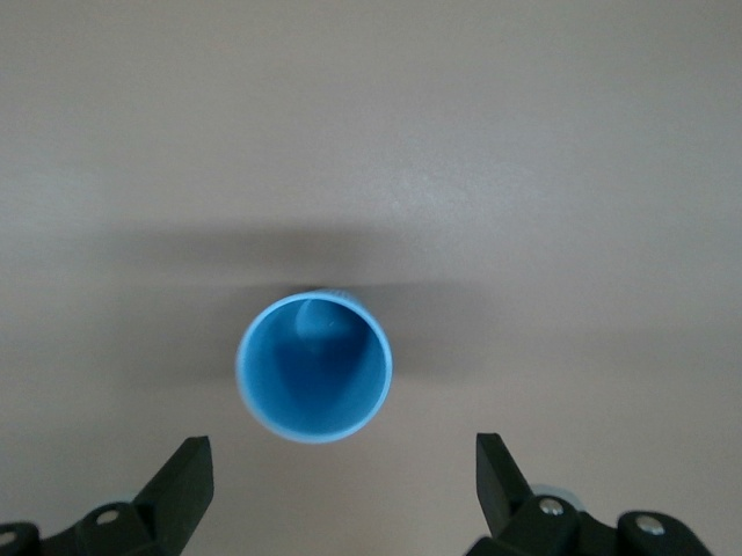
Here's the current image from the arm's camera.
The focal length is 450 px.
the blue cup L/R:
left
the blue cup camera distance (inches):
13
